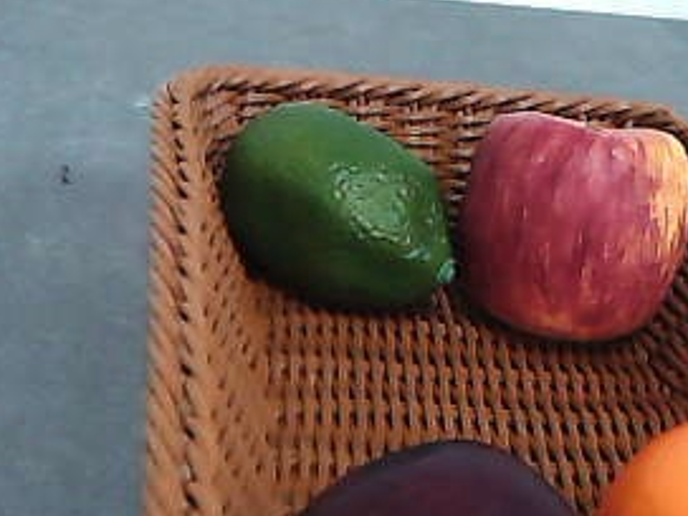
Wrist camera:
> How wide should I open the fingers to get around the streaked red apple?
6.8 cm
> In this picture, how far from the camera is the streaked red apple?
33.7 cm
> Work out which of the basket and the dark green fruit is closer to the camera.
the basket
